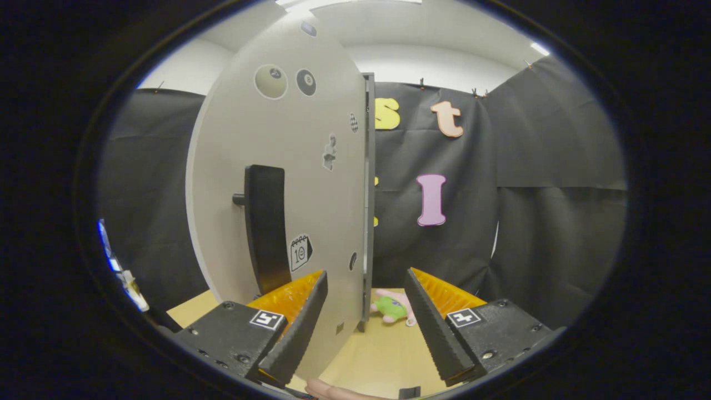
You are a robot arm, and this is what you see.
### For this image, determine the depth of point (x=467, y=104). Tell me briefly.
Around 82.8 cm.

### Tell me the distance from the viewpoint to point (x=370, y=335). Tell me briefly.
About 48.3 cm from the camera.

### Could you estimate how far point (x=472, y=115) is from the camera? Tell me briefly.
About 83.2 cm from the camera.

